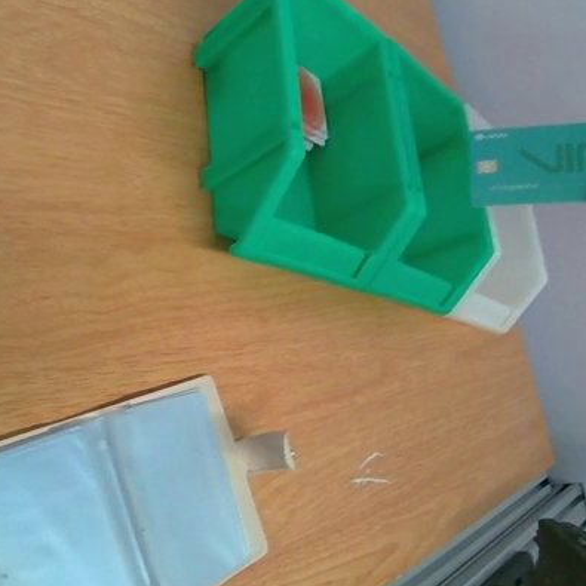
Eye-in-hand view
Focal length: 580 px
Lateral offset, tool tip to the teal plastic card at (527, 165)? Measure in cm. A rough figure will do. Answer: 16 to the right
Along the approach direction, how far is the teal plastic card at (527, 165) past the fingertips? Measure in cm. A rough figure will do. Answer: 29
